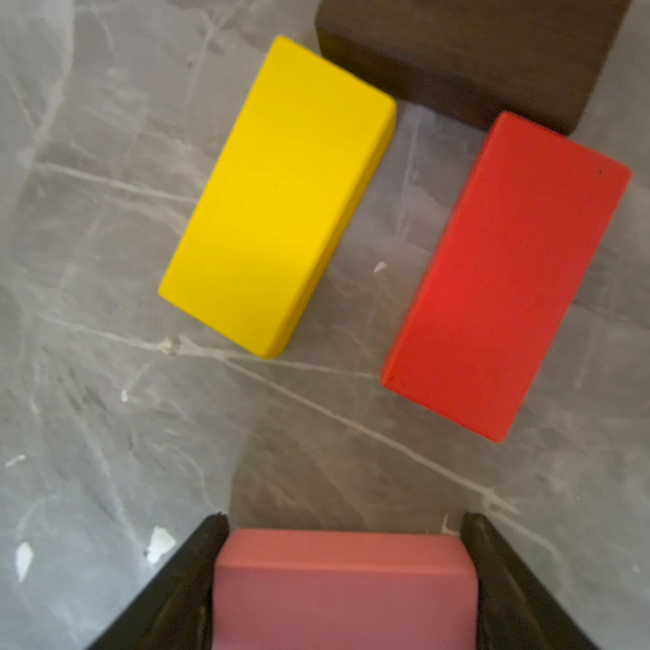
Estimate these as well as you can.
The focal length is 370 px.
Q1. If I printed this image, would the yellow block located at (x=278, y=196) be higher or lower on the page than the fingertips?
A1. Higher

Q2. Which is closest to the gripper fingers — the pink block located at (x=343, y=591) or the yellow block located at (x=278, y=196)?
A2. The pink block

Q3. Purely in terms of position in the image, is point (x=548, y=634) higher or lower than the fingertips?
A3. Lower

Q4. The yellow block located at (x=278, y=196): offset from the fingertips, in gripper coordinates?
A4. 1.2 cm left, then 7.7 cm up, then 1.3 cm forward

